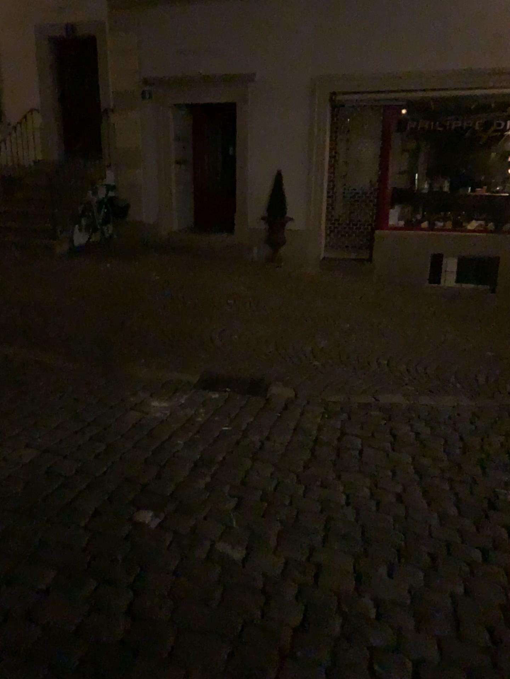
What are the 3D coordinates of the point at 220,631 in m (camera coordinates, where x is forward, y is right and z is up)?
(1.82, -0.11, -0.96)

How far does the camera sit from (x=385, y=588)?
210cm

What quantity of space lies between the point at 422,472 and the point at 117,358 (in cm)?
255

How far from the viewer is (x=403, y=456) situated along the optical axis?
328cm

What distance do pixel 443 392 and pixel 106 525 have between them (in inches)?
120

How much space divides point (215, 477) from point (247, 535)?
1.73 feet

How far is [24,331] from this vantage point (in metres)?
5.00

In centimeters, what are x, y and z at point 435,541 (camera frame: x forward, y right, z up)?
(244, 78, -90)

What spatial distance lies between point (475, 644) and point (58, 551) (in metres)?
1.50

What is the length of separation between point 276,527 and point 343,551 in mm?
300

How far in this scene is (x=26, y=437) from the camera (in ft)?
9.96

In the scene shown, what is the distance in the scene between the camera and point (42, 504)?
2422 mm

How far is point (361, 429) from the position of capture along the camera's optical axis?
364 cm

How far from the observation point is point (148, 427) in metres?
3.36

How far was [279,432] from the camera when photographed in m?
3.50

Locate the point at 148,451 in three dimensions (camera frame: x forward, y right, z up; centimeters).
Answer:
(305, -57, -64)

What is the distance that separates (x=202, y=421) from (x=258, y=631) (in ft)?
5.84

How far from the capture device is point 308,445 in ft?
11.0
